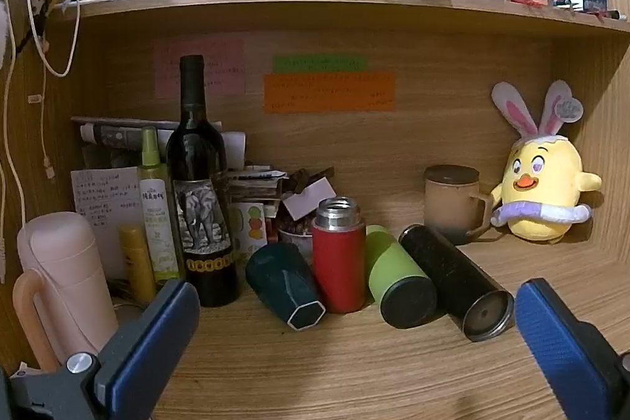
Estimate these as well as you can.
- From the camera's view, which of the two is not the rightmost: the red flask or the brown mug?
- the red flask
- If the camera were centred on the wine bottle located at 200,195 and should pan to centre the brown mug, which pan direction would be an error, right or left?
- left
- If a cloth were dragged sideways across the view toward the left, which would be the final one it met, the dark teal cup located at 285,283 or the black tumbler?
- the dark teal cup
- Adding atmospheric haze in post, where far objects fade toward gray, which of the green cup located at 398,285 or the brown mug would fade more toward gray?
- the brown mug
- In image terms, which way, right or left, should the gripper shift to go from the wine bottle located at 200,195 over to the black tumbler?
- right
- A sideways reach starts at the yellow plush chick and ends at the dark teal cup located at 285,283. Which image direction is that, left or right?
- left
